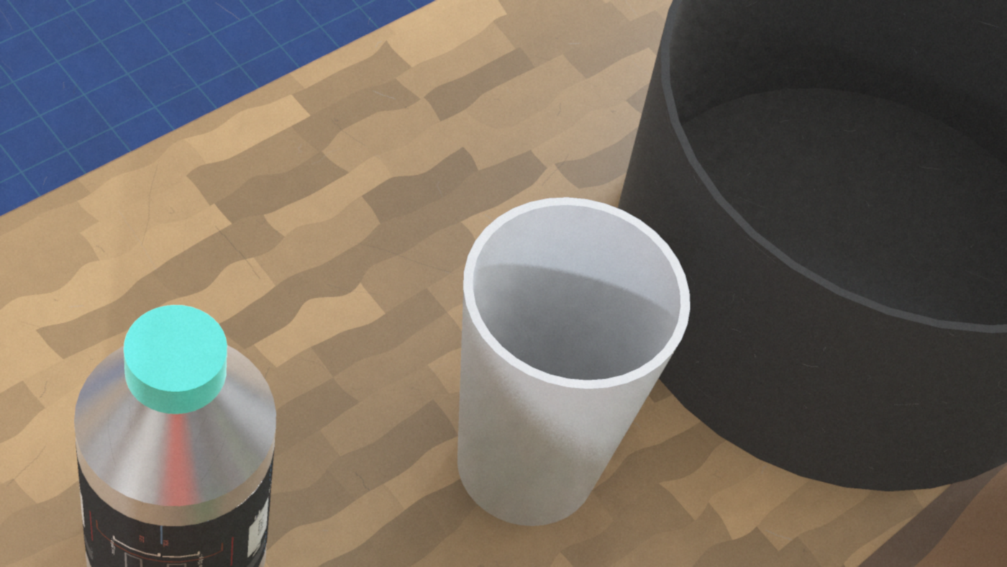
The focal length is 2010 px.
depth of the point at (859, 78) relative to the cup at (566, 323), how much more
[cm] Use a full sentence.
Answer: The depth of the point at (859, 78) minus the depth of the cup at (566, 323) comes out to 13.9 centimetres.
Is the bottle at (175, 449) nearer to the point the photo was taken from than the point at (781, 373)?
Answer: yes
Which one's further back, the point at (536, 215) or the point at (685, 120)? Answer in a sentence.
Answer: As for the point at (536, 215) and the point at (685, 120), the farther away is the point at (685, 120).
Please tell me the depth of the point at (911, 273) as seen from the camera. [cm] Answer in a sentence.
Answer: Relative to the camera, the point at (911, 273) sits at a depth of 80.4 centimetres.
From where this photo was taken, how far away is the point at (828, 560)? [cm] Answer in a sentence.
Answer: Relative to the camera, the point at (828, 560) sits at a depth of 73.1 centimetres.
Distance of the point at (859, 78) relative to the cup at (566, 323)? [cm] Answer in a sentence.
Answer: The distance separating the cup at (566, 323) and the point at (859, 78) is roughly 21.4 centimetres.
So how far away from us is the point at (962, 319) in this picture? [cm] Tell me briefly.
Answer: The point at (962, 319) sits 79.4 centimetres from the camera.
